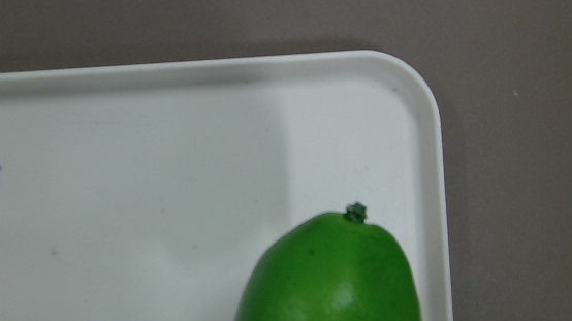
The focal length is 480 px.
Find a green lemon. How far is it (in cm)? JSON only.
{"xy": [332, 283], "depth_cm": 13.4}
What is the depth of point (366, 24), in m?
0.221
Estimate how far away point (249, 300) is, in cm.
14.5
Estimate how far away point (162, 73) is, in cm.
20.2
